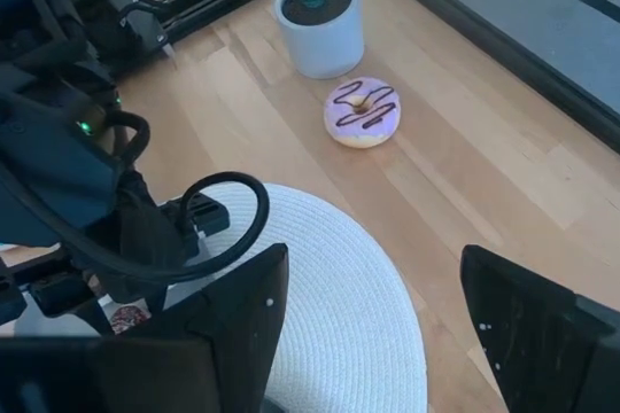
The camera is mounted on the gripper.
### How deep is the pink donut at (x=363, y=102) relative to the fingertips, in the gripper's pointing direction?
12.4 in.

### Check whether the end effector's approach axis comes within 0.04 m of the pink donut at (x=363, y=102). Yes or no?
Yes.

